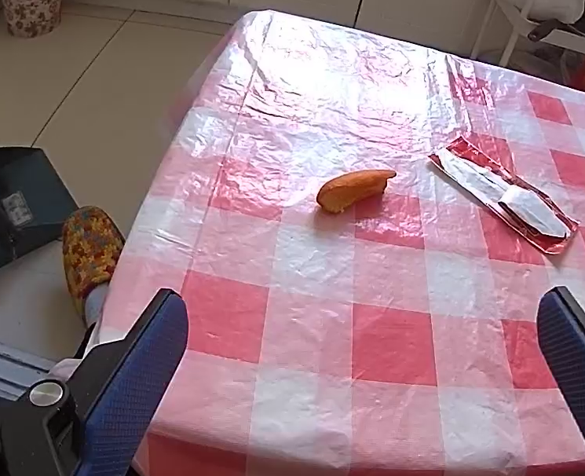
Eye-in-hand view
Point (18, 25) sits 1.11 meters from the camera.
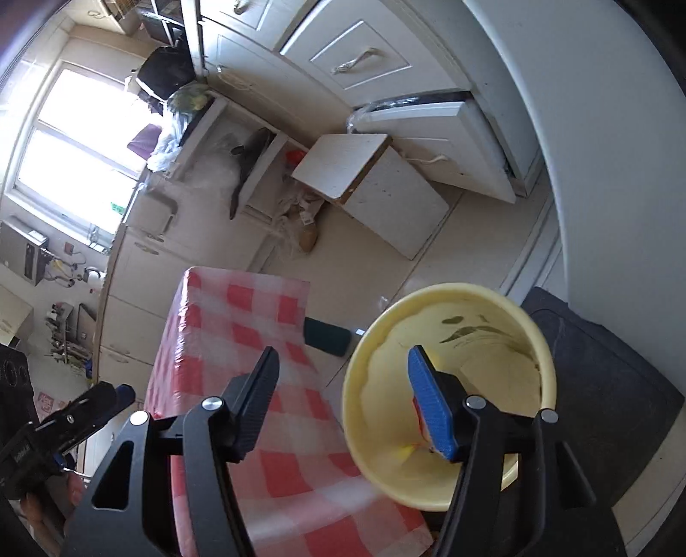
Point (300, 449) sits 0.27 meters from the camera.
